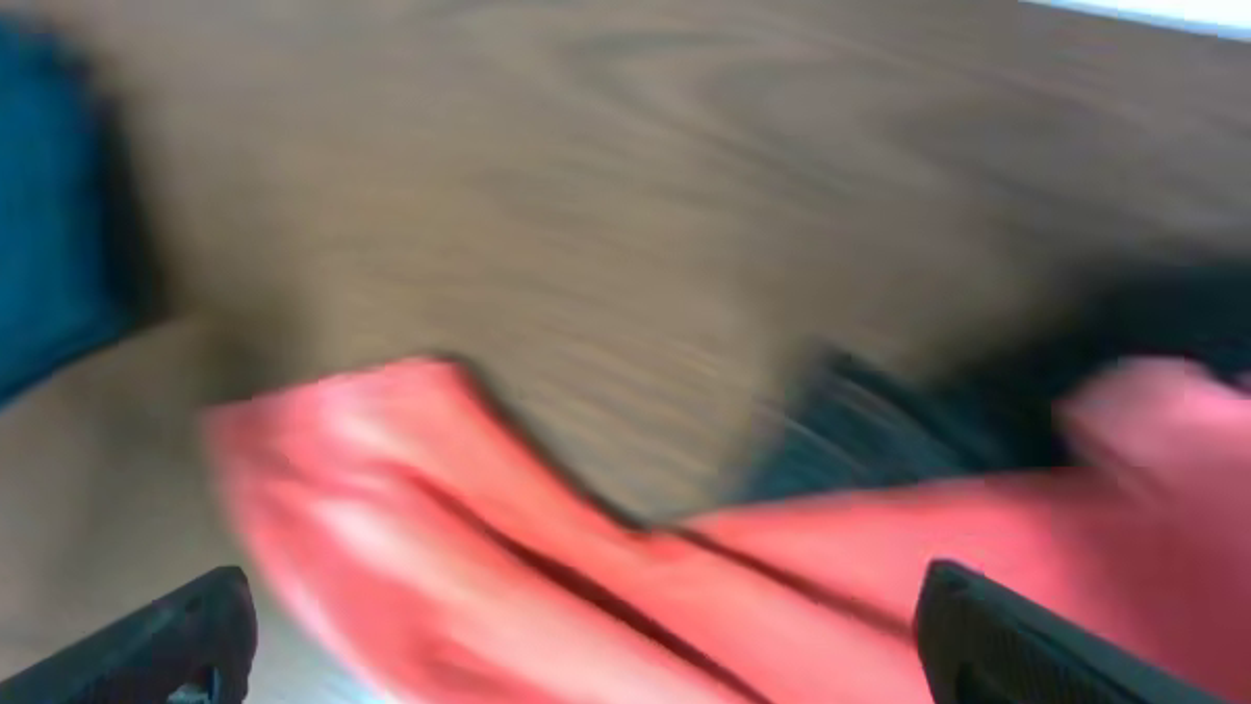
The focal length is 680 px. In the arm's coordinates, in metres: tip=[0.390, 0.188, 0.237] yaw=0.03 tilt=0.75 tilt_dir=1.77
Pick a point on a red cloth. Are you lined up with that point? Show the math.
Red cloth: pixel (565, 632)
Where the gripper would land, going straight down: (659, 598)
Offset right in the picture ≈ -0.046 m
Offset up in the picture ≈ -0.016 m
Picture right, in the arm's axes = (cos(yaw), sin(yaw)) = (cos(0.03), sin(0.03)) = (1.000, 0.030)
Picture up, in the arm's axes = (-sin(yaw), cos(yaw)) = (-0.030, 1.000)
Move = offset right × picture right + offset up × picture up = -0.046 × (1.000, 0.030) + (-0.016) × (-0.030, 1.000) = (-0.046, -0.017) m
Goal = tip + move = (0.390, 0.188) + (-0.046, -0.017) = (0.344, 0.171) m
Distance to move = √((-0.046)² + (-0.017)²) = 0.049 m
Lined up (within 0.02 m)? 0.049 ≥ 0.02, so no
